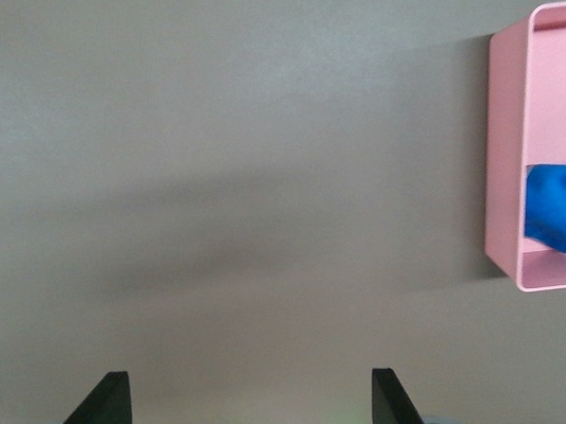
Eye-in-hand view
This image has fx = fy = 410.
Work out how far the surface at [16, 204] is from the camera's viewpoint.
A) 0.32 meters
B) 0.57 meters
C) 0.18 meters
D) 1.00 meters
B) 0.57 meters

what is distance between the surface at [479, 170] and the surface at [510, 175]
A) 0.07 meters
B) 0.13 meters
A) 0.07 meters

How far back from the lens is the surface at [479, 170]?
A) 0.56 meters
B) 0.26 meters
C) 2.60 meters
D) 1.21 meters
A) 0.56 meters

the depth at the surface at [532, 6]?
A) 0.30 meters
B) 0.51 meters
C) 0.89 meters
B) 0.51 meters

Compare the depth of the surface at [136, 285] and the surface at [510, 175]. Which is farther?
A) the surface at [136, 285]
B) the surface at [510, 175]
A) the surface at [136, 285]

Work out how far the surface at [378, 345] is from the camera's viewpoint.
A) 0.63 meters
B) 0.43 meters
C) 0.30 meters
A) 0.63 meters

I need the actual distance from the surface at [217, 142] to the surface at [532, 6], not the on-screen one.
A) 0.25 meters
B) 0.09 meters
C) 0.15 meters
D) 0.43 meters
D) 0.43 meters

